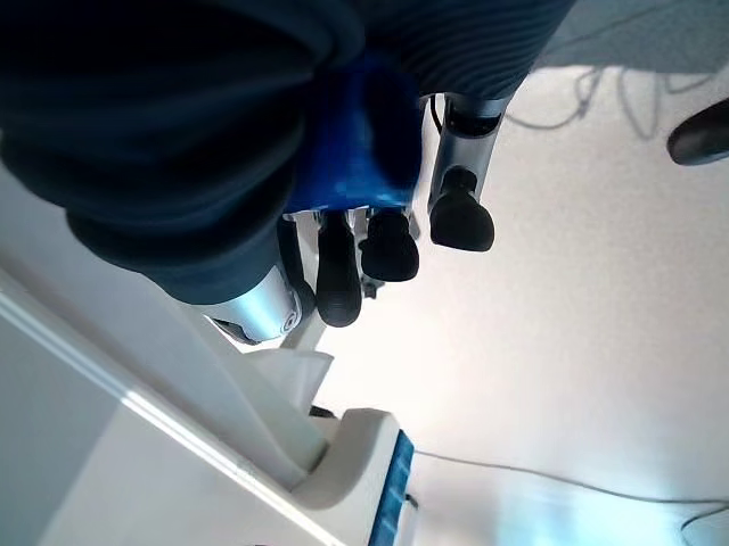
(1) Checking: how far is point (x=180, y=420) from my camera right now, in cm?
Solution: 17.5 centimetres
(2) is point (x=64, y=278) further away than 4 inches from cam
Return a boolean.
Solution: true
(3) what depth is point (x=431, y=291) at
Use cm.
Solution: 75.8 centimetres
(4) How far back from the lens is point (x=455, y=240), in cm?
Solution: 12.6 centimetres
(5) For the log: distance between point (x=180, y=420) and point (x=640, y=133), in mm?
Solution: 613 millimetres
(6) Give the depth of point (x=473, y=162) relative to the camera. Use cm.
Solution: 13.1 centimetres
